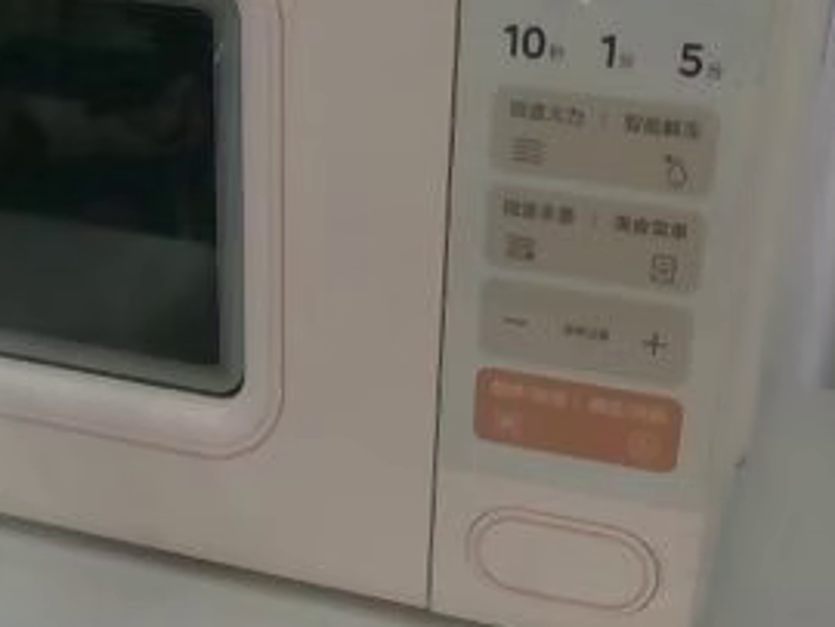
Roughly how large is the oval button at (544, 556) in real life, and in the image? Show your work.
True size ≈ 5.6 cm
Endpoints: (468, 541), (656, 579)
Size in pixels = √((656 − 468)² + (579 − 541)²) = 192 px
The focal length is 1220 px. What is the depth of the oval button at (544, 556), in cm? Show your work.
Depth = focal length × true size / size in pixels = 1220 × 5.6 / 192 = 35.6 cm
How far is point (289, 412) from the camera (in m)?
0.364
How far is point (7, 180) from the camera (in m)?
0.369
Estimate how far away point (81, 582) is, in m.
0.400
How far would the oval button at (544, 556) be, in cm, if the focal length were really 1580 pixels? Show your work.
Depth = focal length × true size / size in pixels = 1580 × 5.6 / 192 = 46.1 cm
